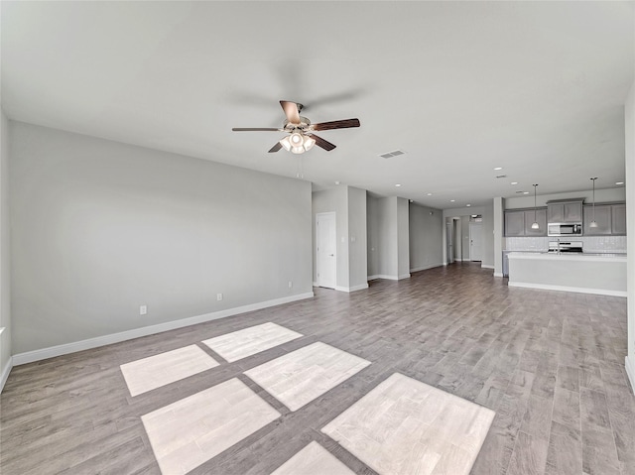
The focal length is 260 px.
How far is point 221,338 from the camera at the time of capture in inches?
145

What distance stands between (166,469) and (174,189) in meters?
3.63

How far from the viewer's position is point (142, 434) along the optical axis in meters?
1.90

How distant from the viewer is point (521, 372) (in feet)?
8.85

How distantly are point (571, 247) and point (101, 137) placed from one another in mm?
11927

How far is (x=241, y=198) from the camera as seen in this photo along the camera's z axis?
4.97m

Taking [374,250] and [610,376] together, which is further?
[374,250]

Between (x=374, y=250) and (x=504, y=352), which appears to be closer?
(x=504, y=352)

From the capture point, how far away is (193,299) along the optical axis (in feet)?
14.2

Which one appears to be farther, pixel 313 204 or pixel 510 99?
pixel 313 204

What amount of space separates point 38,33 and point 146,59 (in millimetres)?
610

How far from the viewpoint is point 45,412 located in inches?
85.7

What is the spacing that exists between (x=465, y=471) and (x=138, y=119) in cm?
427

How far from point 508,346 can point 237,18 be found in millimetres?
4372

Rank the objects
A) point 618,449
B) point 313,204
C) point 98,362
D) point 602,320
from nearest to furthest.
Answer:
point 618,449
point 98,362
point 602,320
point 313,204

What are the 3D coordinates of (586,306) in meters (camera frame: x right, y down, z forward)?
(5.32, 1.37, 5.17)

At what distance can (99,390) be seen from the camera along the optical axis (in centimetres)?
249

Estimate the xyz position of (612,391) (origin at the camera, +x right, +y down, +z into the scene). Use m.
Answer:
(2.66, 1.38, 2.36)

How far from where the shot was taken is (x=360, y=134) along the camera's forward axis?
3449 mm

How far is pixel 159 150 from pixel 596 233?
37.0 feet

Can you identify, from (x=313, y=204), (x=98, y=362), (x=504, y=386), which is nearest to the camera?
(x=504, y=386)

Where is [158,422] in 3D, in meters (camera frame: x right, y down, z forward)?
(-1.23, 1.43, 2.02)

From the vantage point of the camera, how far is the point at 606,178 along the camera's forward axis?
6117 millimetres
